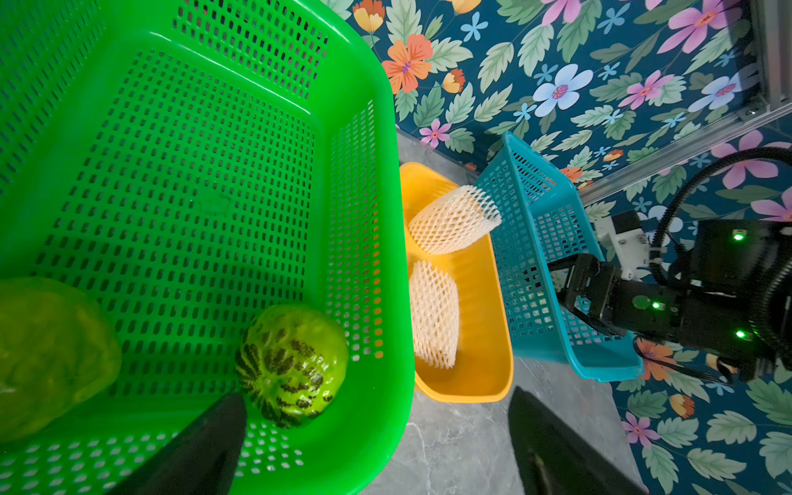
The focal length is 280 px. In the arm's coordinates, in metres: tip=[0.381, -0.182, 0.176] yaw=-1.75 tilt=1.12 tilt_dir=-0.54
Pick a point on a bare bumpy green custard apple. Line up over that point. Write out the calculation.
Bare bumpy green custard apple: at (291, 365)
Going straight down, the gripper lands at: (287, 414)
Gap right in the image ~ -0.004 m
Gap up in the image ~ 0.024 m
Image right, in the arm's axes = (cos(yaw), sin(yaw)) = (cos(-1.75), sin(-1.75)) = (-0.178, -0.984)
Image up, in the arm's axes = (-sin(yaw), cos(yaw)) = (0.984, -0.178)
Move = gap right * image right + gap up * image up = -0.004 * (-0.178, -0.984) + 0.024 * (0.984, -0.178) = (0.024, 0.000) m
New position = tip + move = (0.381, -0.182) + (0.024, 0.000) = (0.405, -0.182) m
Distance to move = sqrt(0.024**2 + 0.000**2) = 0.024 m
Lined up already (within 0.02 m)? 0.024 >= 0.02, so no
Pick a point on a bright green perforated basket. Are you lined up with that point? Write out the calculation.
Bright green perforated basket: at (171, 171)
Going straight down, the gripper lands at: (287, 414)
Gap right in the image ~ -0.107 m
Gap up in the image ~ 0.166 m
Image right, in the arm's axes = (cos(yaw), sin(yaw)) = (cos(-1.75), sin(-1.75)) = (-0.178, -0.984)
Image up, in the arm's axes = (-sin(yaw), cos(yaw)) = (0.984, -0.178)
Move = gap right * image right + gap up * image up = -0.107 * (-0.178, -0.984) + 0.166 * (0.984, -0.178) = (0.182, 0.076) m
New position = tip + move = (0.381, -0.182) + (0.182, 0.076) = (0.563, -0.106) m
Distance to move = sqrt(0.182**2 + 0.076**2) = 0.197 m
Lined up (within 0.02 m)? 0.197 >= 0.02, so no
